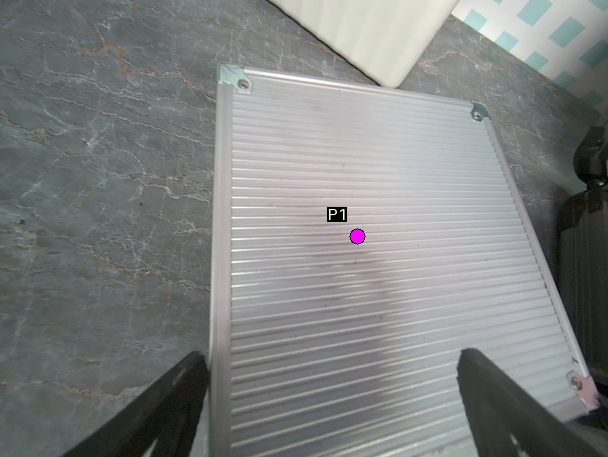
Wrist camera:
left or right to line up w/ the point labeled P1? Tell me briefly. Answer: right
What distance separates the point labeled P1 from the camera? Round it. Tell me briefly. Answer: Its depth is about 15 centimeters.
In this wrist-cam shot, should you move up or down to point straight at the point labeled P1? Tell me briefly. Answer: Shift up.
